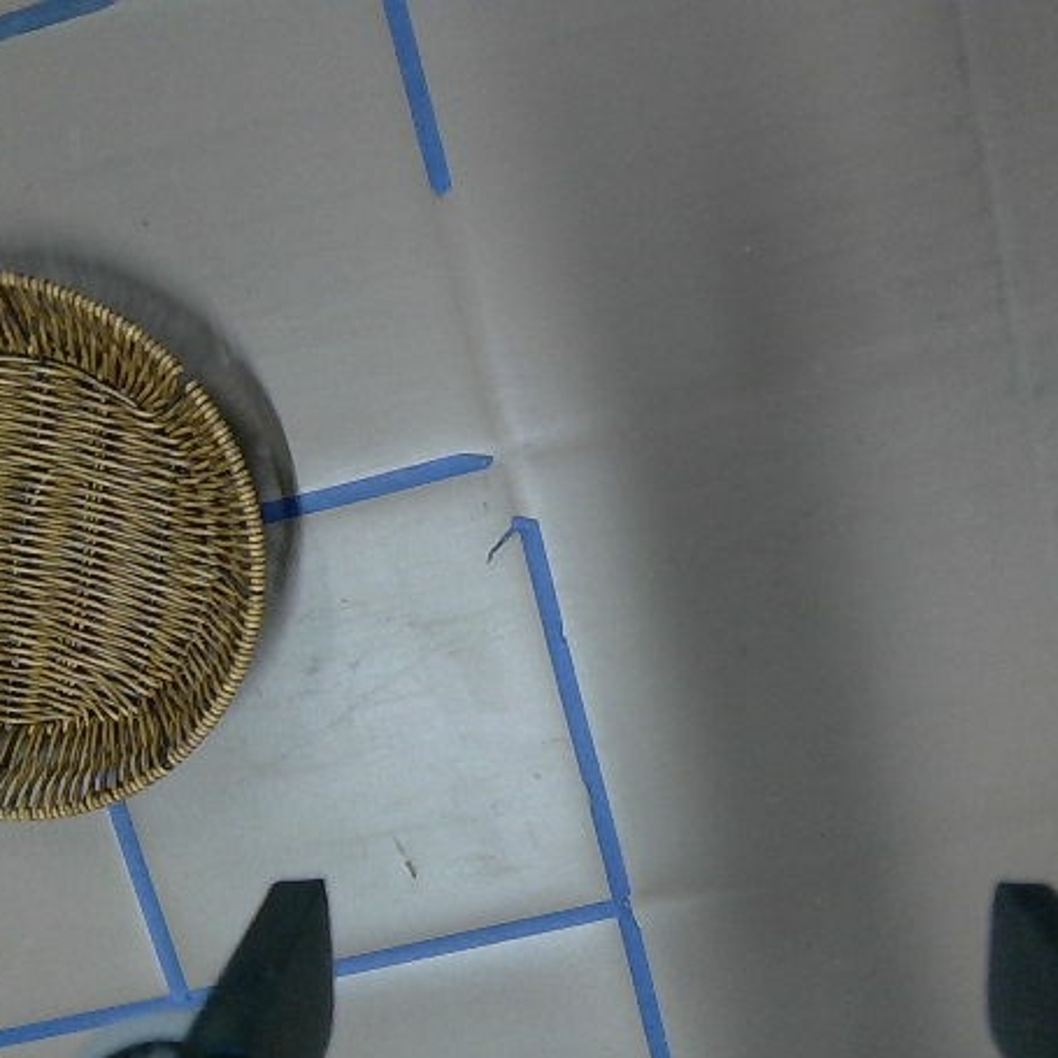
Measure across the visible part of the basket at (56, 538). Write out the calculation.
Real span ≈ 24.5 cm
Edge pixels: (32, 277), (32, 819)
Span in pixels = 819 − 277 = 542 px
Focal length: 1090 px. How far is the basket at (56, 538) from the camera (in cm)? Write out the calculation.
Distance = focal length × real span / span in pixels = 1090 × 24.5 / 542 = 49.3 cm
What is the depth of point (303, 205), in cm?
47.8
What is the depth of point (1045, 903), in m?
0.134
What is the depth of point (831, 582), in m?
0.517
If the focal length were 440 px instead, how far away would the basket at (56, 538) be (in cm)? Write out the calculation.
Distance = focal length × real span / span in pixels = 440 × 24.5 / 542 = 19.9 cm
